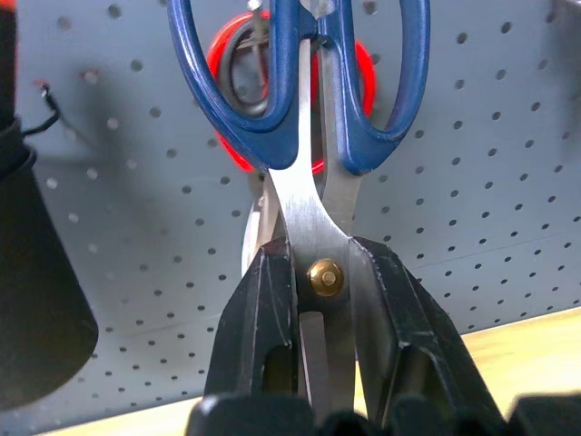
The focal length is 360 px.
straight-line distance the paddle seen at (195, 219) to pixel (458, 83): No paddle in this image
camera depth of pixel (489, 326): 13.1 inches
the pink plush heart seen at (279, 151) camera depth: No pink plush heart in view
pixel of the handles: (283, 82)
